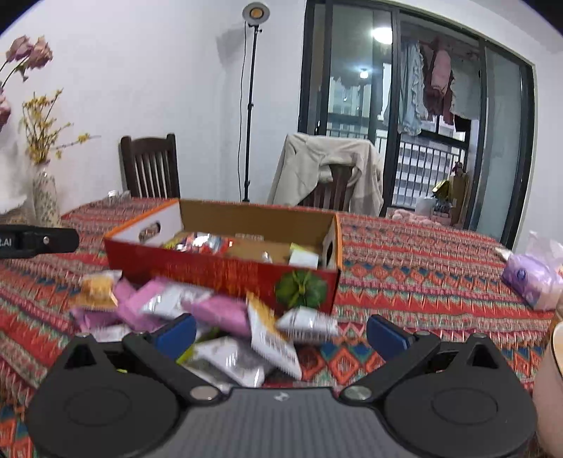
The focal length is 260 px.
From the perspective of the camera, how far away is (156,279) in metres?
0.315

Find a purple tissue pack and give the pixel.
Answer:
(531, 278)

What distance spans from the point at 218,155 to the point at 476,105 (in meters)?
2.887

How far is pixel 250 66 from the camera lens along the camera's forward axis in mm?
1521

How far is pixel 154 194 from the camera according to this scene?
3.618 feet

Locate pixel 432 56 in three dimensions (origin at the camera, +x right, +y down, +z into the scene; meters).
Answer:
(1.610, -2.120, 1.856)

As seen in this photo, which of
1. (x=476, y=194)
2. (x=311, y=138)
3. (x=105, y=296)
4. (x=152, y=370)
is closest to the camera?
(x=152, y=370)

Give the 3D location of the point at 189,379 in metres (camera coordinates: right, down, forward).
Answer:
(-0.025, 0.033, 0.061)

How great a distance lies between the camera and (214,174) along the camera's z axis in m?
1.863

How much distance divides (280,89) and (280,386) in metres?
2.024

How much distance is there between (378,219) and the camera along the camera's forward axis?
72.6 cm

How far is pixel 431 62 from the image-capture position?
1.872m

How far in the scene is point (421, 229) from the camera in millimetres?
670

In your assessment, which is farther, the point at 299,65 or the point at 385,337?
the point at 299,65

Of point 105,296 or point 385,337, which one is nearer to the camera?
point 385,337

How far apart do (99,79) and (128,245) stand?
82.8 centimetres

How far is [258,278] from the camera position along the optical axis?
0.294 m

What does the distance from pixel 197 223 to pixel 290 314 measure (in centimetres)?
35.9
